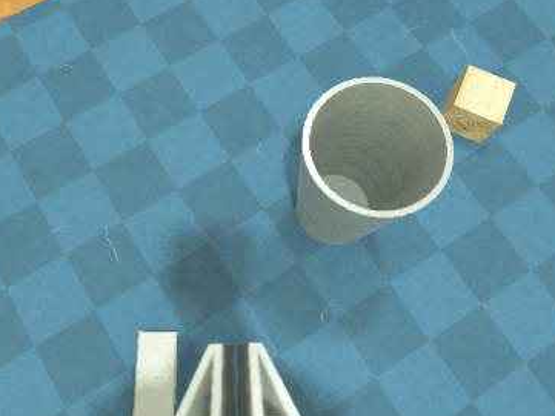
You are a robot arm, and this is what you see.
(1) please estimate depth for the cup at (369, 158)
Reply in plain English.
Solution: I'd say 0.352 meters.
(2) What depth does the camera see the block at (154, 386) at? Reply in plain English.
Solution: Looks like 0.329 meters.
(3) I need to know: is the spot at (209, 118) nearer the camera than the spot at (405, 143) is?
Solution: no
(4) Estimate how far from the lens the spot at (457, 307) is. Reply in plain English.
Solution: I'd say 0.373 meters.
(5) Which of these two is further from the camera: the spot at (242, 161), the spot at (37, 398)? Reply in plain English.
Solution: The spot at (242, 161) lies farther out.
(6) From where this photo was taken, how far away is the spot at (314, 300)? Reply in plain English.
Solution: Estimated at 0.366 meters.
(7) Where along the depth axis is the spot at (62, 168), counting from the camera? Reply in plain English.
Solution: Around 0.373 meters.
